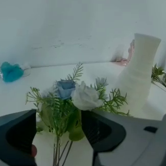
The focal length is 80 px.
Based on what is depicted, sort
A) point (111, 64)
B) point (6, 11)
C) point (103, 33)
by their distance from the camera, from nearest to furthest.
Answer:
1. point (6, 11)
2. point (103, 33)
3. point (111, 64)

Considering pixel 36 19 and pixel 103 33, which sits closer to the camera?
pixel 36 19

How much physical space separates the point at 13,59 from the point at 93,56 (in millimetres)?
526

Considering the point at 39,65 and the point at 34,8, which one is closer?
the point at 34,8

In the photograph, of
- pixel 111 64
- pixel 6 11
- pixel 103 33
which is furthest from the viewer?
pixel 111 64

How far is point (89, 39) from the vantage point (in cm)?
43.5

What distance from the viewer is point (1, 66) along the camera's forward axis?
25.1cm

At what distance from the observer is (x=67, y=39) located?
1.280ft

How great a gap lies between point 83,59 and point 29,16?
41.4 cm

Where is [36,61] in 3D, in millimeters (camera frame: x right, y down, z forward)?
(-280, -124, 393)

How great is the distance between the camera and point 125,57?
62.2 cm

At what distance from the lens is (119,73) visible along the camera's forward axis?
1.469 feet

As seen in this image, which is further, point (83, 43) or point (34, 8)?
point (83, 43)

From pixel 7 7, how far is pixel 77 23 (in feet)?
1.366

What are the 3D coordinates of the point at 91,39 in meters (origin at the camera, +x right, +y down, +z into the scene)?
(0.063, -0.264, 0.438)

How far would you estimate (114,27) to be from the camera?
443 millimetres

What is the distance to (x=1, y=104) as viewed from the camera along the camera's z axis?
181mm

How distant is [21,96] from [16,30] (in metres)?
0.362

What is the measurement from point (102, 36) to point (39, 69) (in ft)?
1.481

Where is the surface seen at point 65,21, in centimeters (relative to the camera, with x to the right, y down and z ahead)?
(-7.5, -32.9, 32.5)

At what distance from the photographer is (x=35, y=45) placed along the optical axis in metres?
0.340

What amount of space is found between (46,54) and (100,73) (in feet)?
1.077

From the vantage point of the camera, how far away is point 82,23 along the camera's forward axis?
366 mm
